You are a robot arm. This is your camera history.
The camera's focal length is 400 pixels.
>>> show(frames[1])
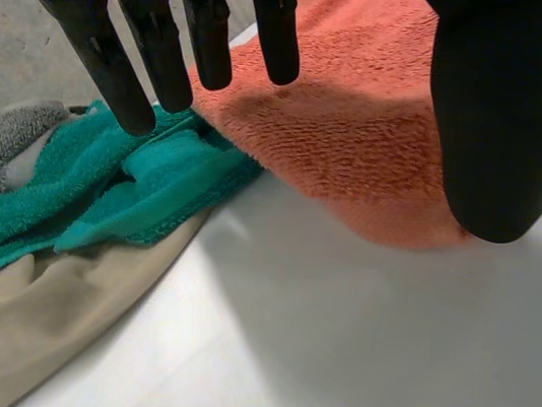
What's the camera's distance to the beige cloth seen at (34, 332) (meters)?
0.172 m.
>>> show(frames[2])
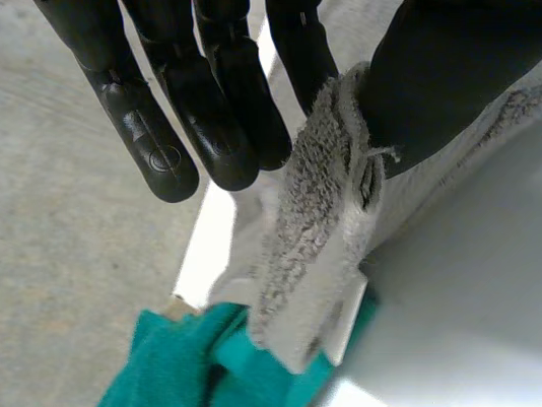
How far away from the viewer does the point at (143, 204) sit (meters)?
0.656 m.
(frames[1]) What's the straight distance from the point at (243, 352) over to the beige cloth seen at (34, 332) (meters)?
0.101 m.
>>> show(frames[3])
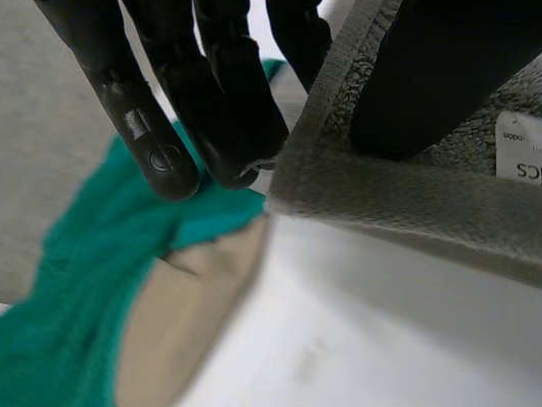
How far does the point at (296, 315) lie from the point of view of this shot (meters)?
0.241 m.
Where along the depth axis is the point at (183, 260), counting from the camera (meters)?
0.328 m.
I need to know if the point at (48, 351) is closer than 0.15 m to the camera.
No.
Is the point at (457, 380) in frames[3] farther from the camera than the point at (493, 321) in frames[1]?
Yes.
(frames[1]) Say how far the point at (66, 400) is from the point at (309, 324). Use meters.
0.113 m.
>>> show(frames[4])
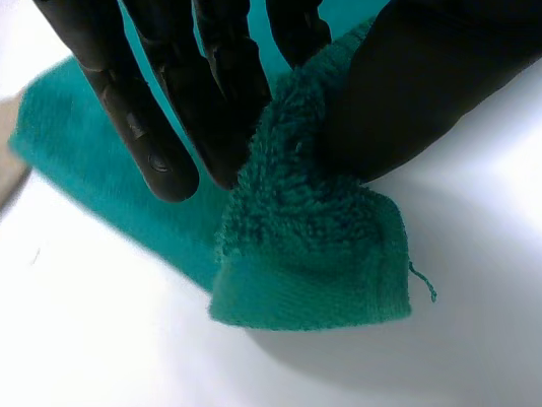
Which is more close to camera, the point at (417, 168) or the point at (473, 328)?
The point at (473, 328).
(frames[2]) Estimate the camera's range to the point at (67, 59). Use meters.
0.618 m.
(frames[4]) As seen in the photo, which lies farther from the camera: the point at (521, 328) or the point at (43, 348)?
The point at (43, 348).
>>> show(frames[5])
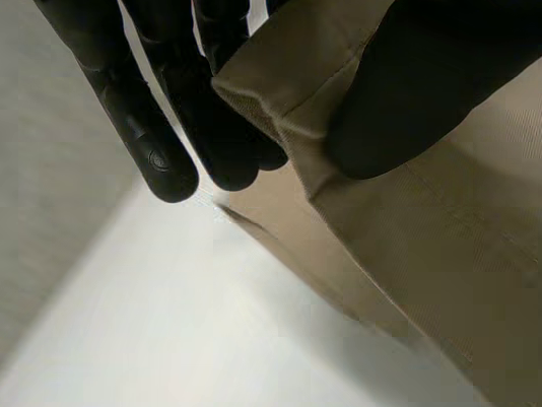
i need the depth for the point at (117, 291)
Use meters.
0.447 m.
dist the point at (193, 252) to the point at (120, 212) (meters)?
0.275 m.
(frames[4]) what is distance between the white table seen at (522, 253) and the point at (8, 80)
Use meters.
0.484 m.
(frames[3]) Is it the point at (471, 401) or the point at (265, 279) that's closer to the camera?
The point at (471, 401).
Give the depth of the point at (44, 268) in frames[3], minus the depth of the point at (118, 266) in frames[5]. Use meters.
-0.066 m.
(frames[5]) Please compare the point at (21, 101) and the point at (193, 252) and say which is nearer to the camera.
The point at (193, 252).
